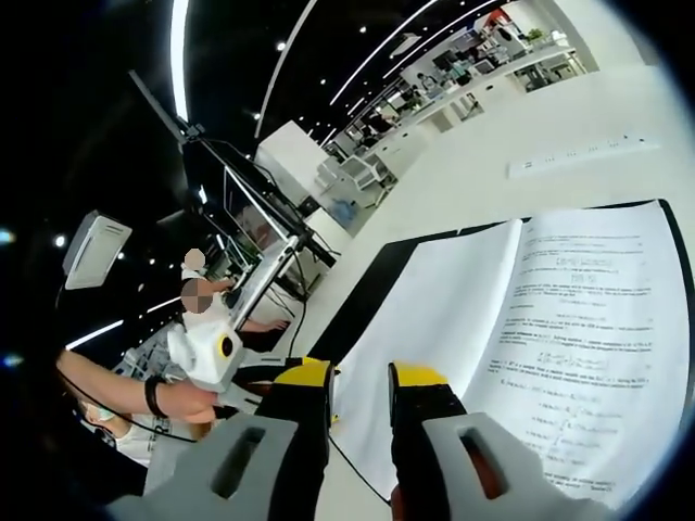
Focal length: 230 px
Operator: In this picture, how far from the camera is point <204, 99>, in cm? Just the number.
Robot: 192.8
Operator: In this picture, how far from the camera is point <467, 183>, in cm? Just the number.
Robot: 38.4
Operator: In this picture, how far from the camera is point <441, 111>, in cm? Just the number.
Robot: 233.8
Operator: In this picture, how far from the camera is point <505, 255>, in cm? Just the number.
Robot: 19.8
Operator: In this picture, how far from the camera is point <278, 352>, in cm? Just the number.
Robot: 48.3
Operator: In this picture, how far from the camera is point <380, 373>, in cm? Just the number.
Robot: 22.5
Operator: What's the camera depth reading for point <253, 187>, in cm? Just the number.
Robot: 47.0
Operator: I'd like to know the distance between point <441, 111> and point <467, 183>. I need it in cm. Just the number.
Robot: 283.2
